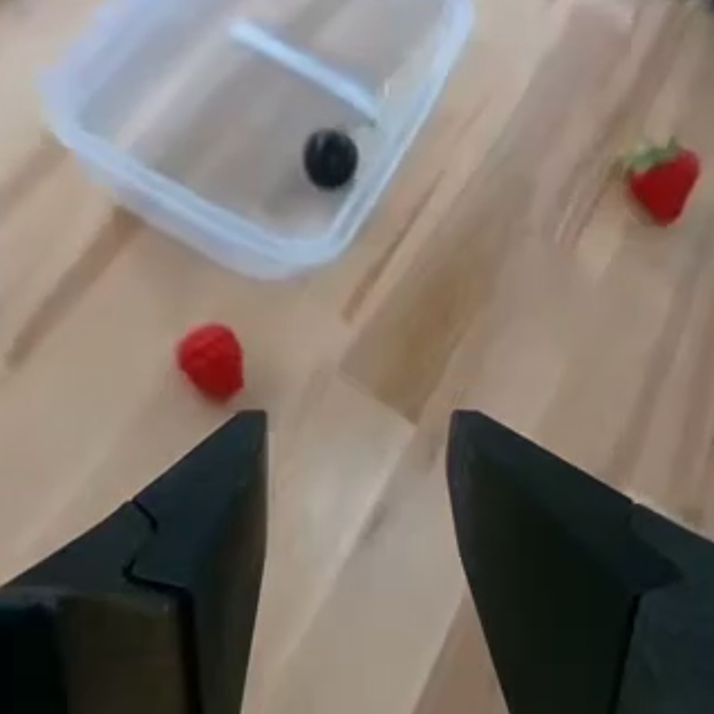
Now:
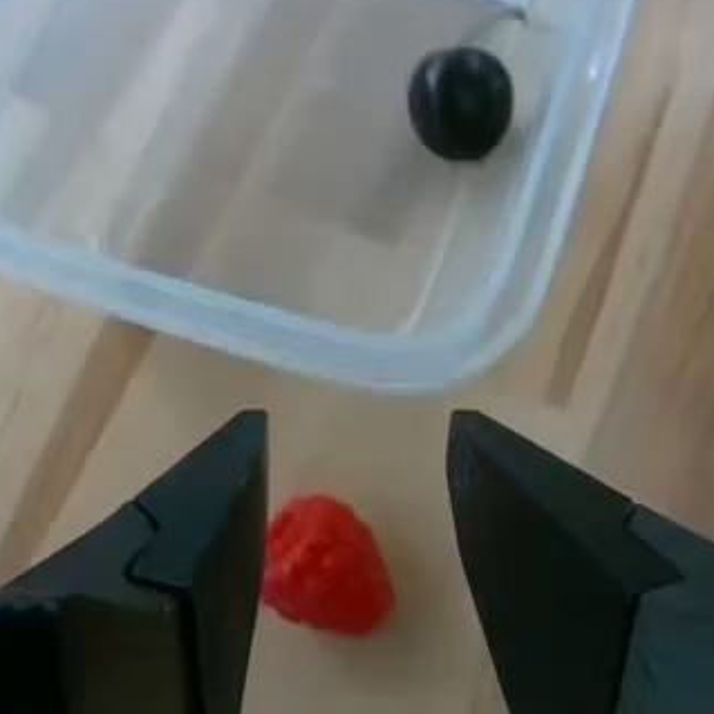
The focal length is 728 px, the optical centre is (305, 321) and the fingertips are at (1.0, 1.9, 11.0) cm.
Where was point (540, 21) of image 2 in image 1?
[379, 128]
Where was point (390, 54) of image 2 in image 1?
[297, 121]
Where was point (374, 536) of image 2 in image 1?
[241, 345]
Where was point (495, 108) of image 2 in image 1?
[346, 167]
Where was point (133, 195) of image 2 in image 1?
[149, 140]
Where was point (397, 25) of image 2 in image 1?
[304, 107]
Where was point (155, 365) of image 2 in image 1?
[136, 249]
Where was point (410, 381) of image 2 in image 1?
[283, 266]
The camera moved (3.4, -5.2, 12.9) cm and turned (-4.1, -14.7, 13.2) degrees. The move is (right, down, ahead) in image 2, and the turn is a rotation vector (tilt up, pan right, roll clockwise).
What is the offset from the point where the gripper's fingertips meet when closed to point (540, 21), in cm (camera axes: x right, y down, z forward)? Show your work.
In image 1: (379, 128)
Lens distortion: small, but the point shifts too little to triangulate reliably
Estimated depth ≈ 19.5 cm
Right of the camera = (x - centre x) × depth / focal length = (540 - 305) × 19.5 / 728 = 6.3 cm
Down from the camera = (y - centre y) × depth / focal length = (21 - 321) × 19.5 / 728 = -8.0 cm
From the fingertips = (right, down, depth) - fingertips = (6.3, -8.0, 19.5) - (1.0, 1.9, 11.0) = (5.3, -9.9, 8.5) cm
Would the fingertips close on that exact spot? no
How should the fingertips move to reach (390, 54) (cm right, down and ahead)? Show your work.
In image 1: (297, 121)
Lens distortion: small
With the camera's turn undone = (297, 121) rotated by (4.1, 14.7, -13.2) degrees = (433, 44)
Disparity in x = 433 - 390 = 43 px
Pixels from centre = 433 - 305 = 128 px
Depth = (focal length × move right - pixels from centre × move ahead) / disparity = (728 × 3.4 - 128 × 12.9) / 43 = (2475.2 - 1651.2) / 43 = 824 / 43 = 19.2 cm
Right of the camera = (x - centre x) × depth / focal length = (390 - 305) × 19.2 / 728 = 2.2 cm
Down from the camera = (y - centre y) × depth / focal length = (54 - 321) × 19.2 / 728 = -7.0 cm
From the fingertips = (right, down, depth) - fingertips = (2.2, -7.0, 19.2) - (1.0, 1.9, 11.0) = (1.2, -8.9, 8.2) cm
Would the fingertips close on that exact spot? no
